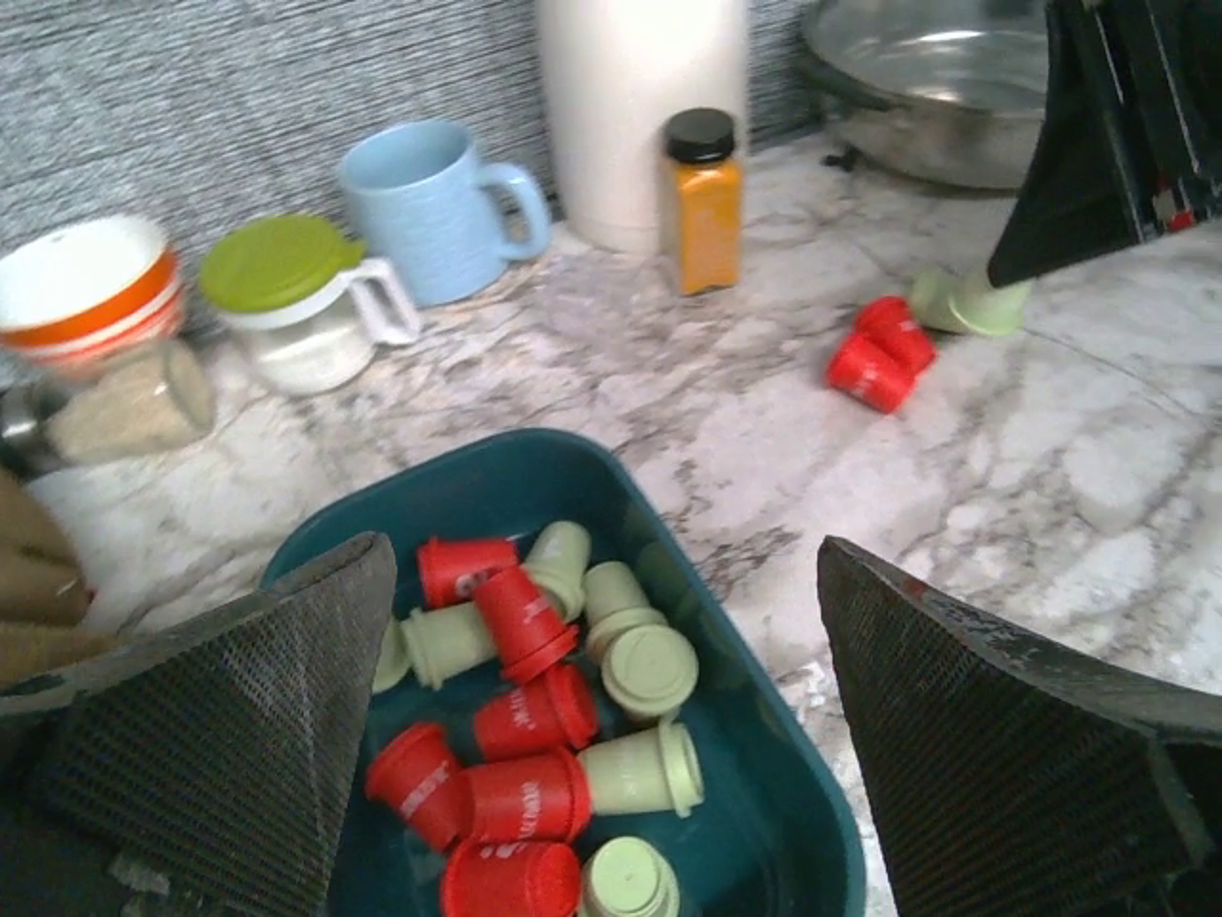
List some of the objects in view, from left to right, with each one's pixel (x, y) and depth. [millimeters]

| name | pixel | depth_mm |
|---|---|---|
| orange and white bowl | [81, 295] | 433 |
| glass jar with green lid | [302, 302] | 412 |
| red cup | [417, 774] | 284 |
| light blue mug | [419, 193] | 442 |
| red cup | [451, 570] | 339 |
| light green cup | [451, 640] | 316 |
| red cup | [527, 631] | 301 |
| red cup | [535, 879] | 244 |
| red cup | [547, 795] | 268 |
| red cup | [558, 707] | 288 |
| light green cup | [558, 560] | 336 |
| white cylindrical container | [615, 71] | 429 |
| light green cup | [650, 671] | 288 |
| light green cup | [657, 768] | 273 |
| orange spice bottle | [703, 180] | 430 |
| teal plastic bin | [774, 833] | 281 |
| red cup | [860, 367] | 402 |
| metal pot | [951, 92] | 604 |

